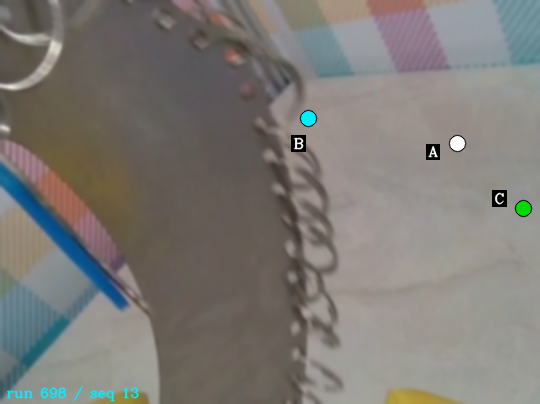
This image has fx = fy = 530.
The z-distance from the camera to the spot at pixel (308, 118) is 80.5 centimeters.
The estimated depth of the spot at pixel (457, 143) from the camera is 58.1 centimeters.
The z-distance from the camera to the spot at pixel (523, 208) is 47.0 centimeters.
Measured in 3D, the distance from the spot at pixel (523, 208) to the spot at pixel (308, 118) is 39.5 centimeters.
